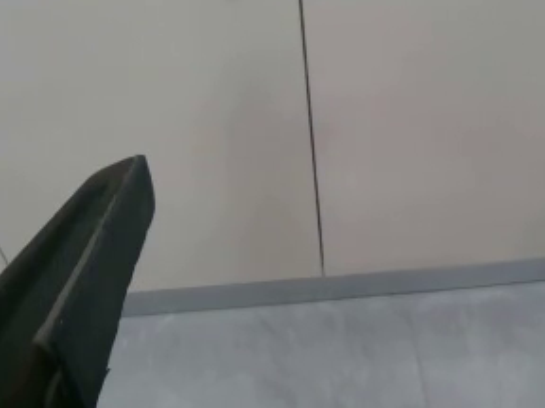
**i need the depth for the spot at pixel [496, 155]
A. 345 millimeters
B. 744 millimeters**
B

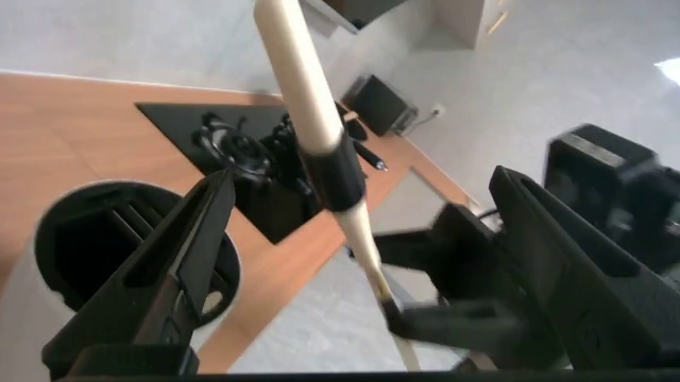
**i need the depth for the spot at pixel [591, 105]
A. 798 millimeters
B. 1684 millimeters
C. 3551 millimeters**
B

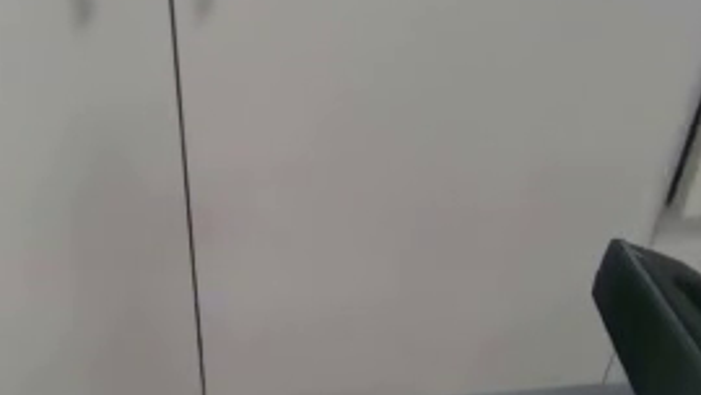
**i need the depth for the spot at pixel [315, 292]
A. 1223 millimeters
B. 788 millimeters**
B

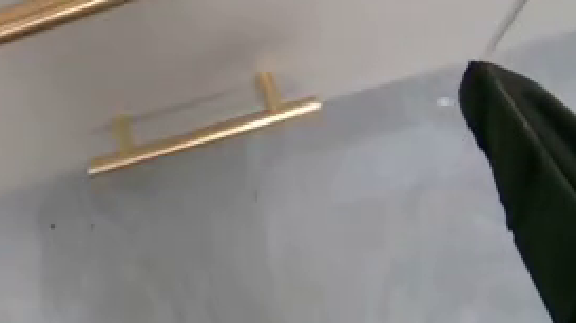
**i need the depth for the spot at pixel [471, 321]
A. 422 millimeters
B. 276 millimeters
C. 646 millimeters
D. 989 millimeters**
C

